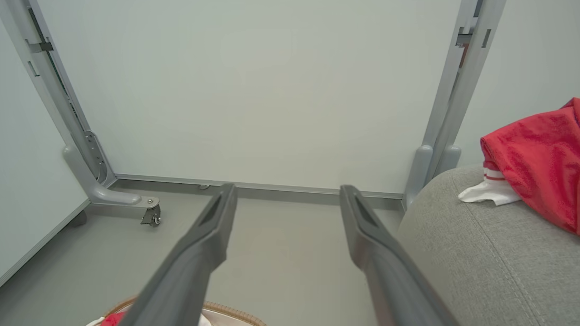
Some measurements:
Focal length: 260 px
How far is the surface at (x=514, y=227) from me, looking through this camera? I need it in meters. Tell me briefly. Answer: Depth: 0.287 m.
Which is further off, the surface at (x=109, y=115) or the surface at (x=142, y=31)? Answer in a sentence. Answer: The surface at (x=109, y=115) sits farther back.
Estimate the camera's range to the surface at (x=390, y=303). I need it in meters. Tell me briefly. Answer: Somewhere near 0.064 m.
i need the depth for the surface at (x=212, y=91)
I need it in meters. Tell me briefly. Answer: Roughly 0.660 m.
How far off is the surface at (x=307, y=292) from whoever took this picture? I need it in meters. Tell me briefly. Answer: Maybe 0.578 m.
The surface at (x=109, y=115) is how far from the surface at (x=212, y=91)? I need it in meters. Tell me briefly. Answer: Roughly 0.339 m.
From the camera, how far is the surface at (x=48, y=132)? I need it in meters. Tell me briefly. Answer: About 0.608 m.
Using depth, how far is the surface at (x=390, y=303) from the surface at (x=142, y=31)? I need it in meters. Tell me briefly. Answer: Looks like 0.741 m.
